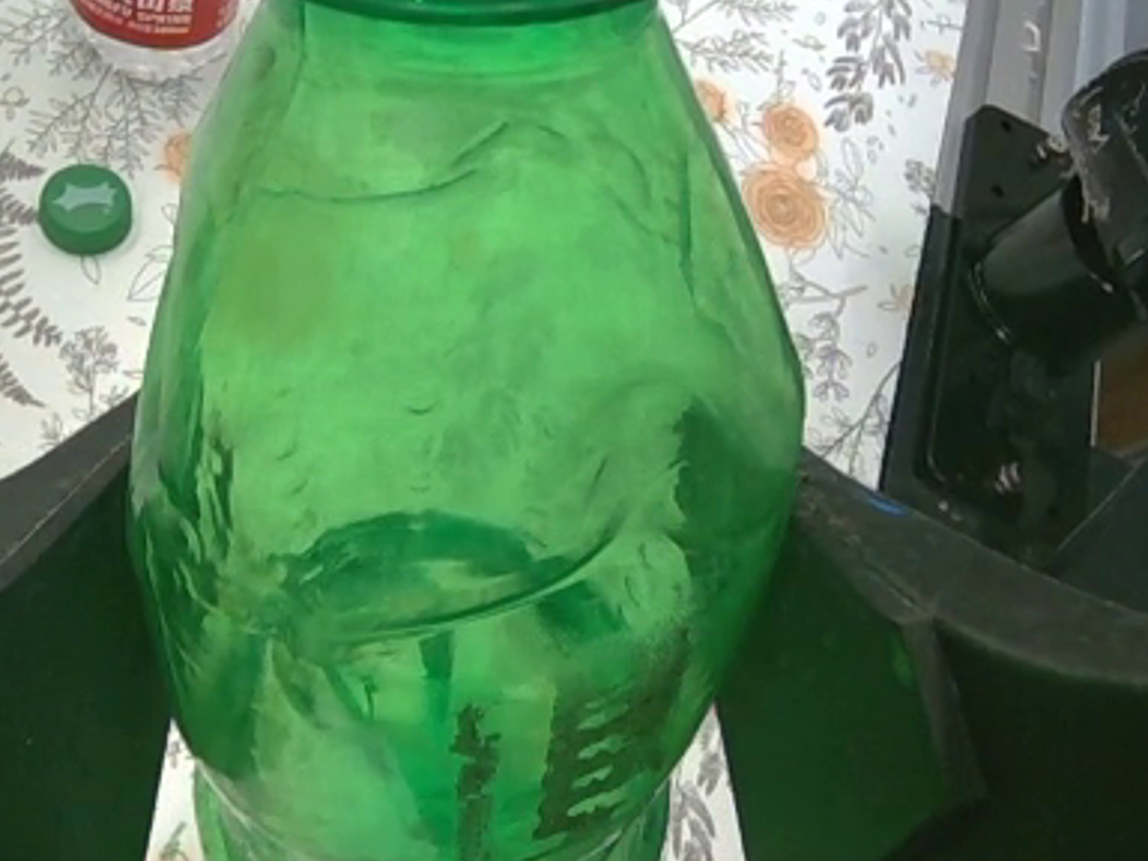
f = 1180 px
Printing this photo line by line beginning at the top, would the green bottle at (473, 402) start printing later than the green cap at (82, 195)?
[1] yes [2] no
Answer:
[1] yes
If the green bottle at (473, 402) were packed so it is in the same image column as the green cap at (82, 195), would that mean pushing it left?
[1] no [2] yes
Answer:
[2] yes
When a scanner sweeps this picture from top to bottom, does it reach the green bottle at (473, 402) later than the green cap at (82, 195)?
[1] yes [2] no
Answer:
[1] yes
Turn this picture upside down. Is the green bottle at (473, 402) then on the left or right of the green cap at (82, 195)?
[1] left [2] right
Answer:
[1] left
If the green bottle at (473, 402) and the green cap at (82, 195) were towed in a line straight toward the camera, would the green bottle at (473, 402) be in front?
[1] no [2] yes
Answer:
[2] yes
